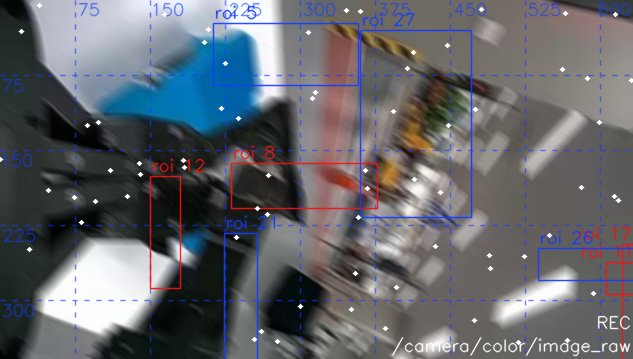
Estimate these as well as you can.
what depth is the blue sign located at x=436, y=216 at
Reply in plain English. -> The blue sign located at x=436, y=216 sits about 5.03 m away.
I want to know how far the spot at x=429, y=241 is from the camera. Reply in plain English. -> Depth: 7.45 m.
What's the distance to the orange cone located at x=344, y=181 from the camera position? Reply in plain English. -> About 5.24 m from the camera.
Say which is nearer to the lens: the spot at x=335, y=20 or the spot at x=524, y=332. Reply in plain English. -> the spot at x=335, y=20
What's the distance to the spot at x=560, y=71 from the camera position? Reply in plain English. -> 2.03 m.
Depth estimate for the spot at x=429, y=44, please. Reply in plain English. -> That's 2.31 m.
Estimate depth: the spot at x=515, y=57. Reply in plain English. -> 2.10 m or so.
